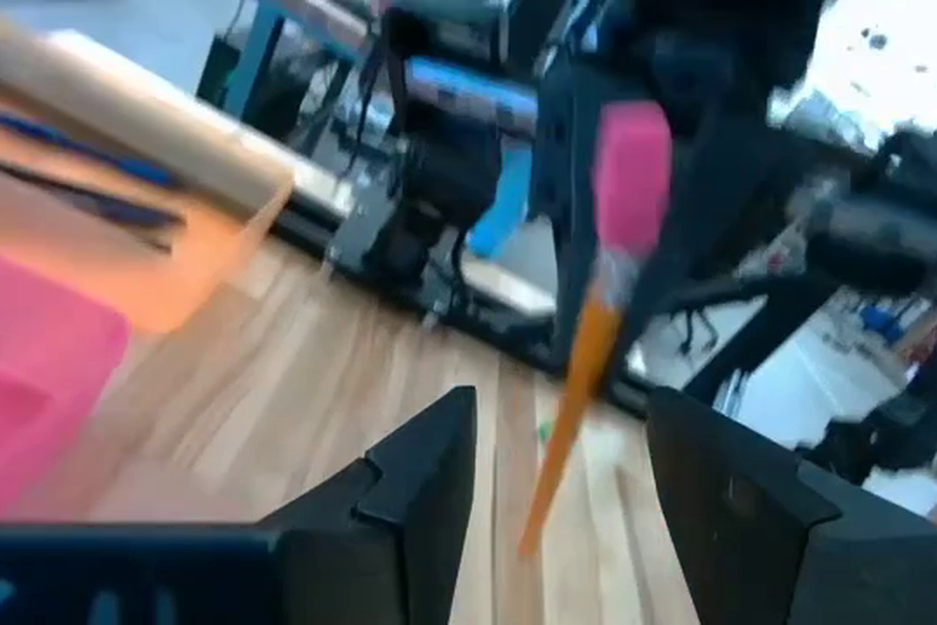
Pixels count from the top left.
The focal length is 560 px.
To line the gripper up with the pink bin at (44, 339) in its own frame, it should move 26.0 cm to the left and 5.5 cm down.
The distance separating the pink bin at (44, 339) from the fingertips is 31.7 cm.
